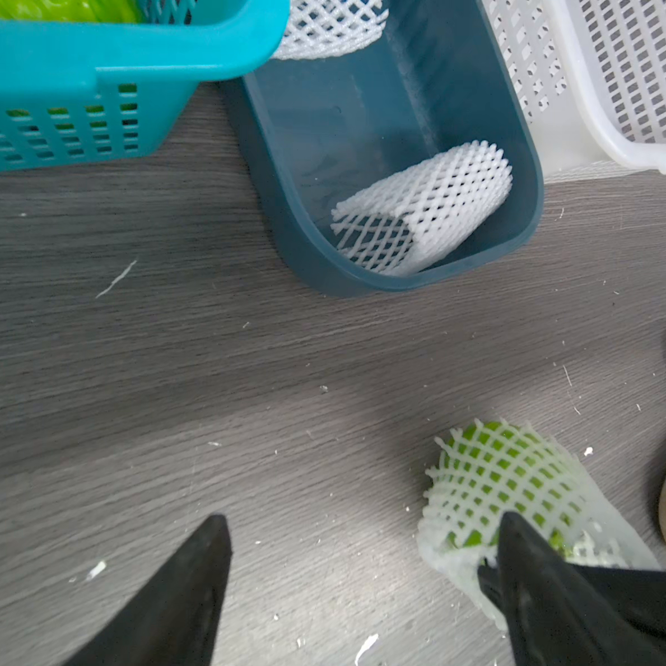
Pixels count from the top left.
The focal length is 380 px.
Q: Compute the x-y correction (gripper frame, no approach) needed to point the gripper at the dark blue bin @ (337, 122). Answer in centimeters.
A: left 1.2 centimeters and up 8.7 centimeters
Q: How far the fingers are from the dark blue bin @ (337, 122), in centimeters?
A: ~22.2 centimeters
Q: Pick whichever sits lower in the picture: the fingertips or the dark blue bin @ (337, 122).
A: the fingertips
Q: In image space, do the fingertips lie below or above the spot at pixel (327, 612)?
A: above
